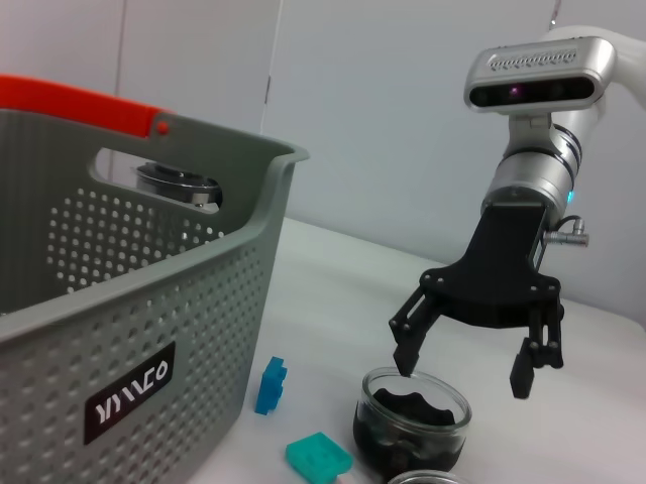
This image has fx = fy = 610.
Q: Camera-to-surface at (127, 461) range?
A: The depth is 27.3 cm.
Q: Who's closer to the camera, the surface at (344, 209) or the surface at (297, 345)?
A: The surface at (297, 345) is the nearer one.
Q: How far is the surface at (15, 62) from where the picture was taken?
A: Its depth is about 50.2 cm.
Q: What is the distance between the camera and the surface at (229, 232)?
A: It's roughly 43.5 cm from the lens.
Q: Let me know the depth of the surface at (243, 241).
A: The depth is 30.5 cm.
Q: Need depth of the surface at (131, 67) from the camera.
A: Roughly 63.9 cm.
